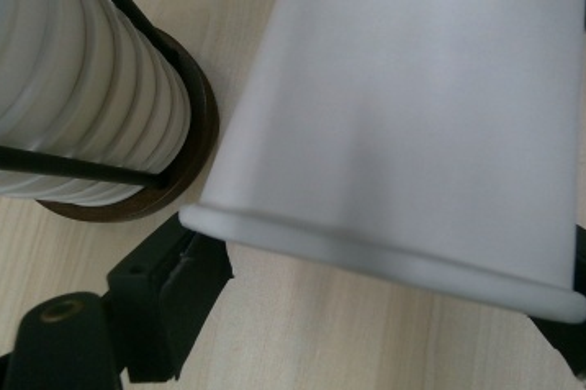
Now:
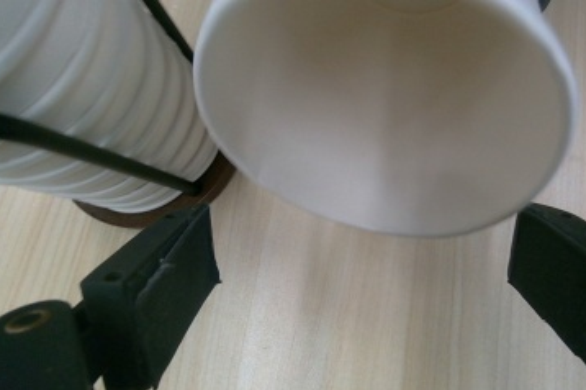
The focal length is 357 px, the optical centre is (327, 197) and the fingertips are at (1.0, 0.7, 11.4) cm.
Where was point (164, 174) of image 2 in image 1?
[131, 174]
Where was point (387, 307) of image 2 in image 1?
[365, 310]
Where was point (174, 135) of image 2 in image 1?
[146, 132]
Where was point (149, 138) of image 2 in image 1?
[122, 141]
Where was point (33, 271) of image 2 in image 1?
out of view
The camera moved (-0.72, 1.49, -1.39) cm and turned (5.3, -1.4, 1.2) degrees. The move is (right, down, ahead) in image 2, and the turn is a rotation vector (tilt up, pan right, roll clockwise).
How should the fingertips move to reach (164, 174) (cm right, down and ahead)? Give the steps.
In image 1: (131, 174)
Lens distortion: small
Without the rotation = (131, 174) rotated by (-5.3, 1.4, -1.2) degrees = (142, 211)
Parallax in y = 211 − 174 = 37 px
Pixels from centre = 211 − 197 = 14 px
Depth = (focal length × move down − pixels from centre × move ahead) / parallax = (357 × 1.49 − 14 × (-1.39)) / 37 = (531.93 − (-19.46)) / 37 = 551.39 / 37 = 14.9 cm
Right of the camera = (x − centre x) × depth / focal length = (164 − 327) × 14.9 / 357 = -6.8 cm
Down from the camera = (y − centre y) × depth / focal length = (174 − 197) × 14.9 / 357 = -1.0 cm
Offset = (right, down, depth) − fingertips = (-6.8, -1.0, 14.9) − (1.0, 0.7, 11.4) = (-7.8, -1.7, 3.5) cm
Between the fingers? no
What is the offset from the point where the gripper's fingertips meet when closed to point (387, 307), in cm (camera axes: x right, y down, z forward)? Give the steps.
In image 1: (365, 310)
Lens distortion: small
Without the rotation = (365, 310) rotated by (-5.3, 1.4, -1.2) degrees = (378, 347)
Parallax in y = 347 − 307 = 40 px
Pixels from centre = 347 − 197 = 150 px
Depth = (focal length × move down − pixels from centre × move ahead) / parallax = (357 × 1.49 − 150 × (-1.39)) / 40 = (531.93 − (-208.5)) / 40 = 740.43 / 40 = 18.5 cm
Right of the camera = (x − centre x) × depth / focal length = (387 − 327) × 18.5 / 357 = 3.1 cm
Down from the camera = (y − centre y) × depth / focal length = (307 − 197) × 18.5 / 357 = 5.7 cm
Offset = (right, down, depth) − fingertips = (3.1, 5.7, 18.5) − (1.0, 0.7, 11.4) = (2.1, 5.0, 7.1) cm
Between the fingers? no
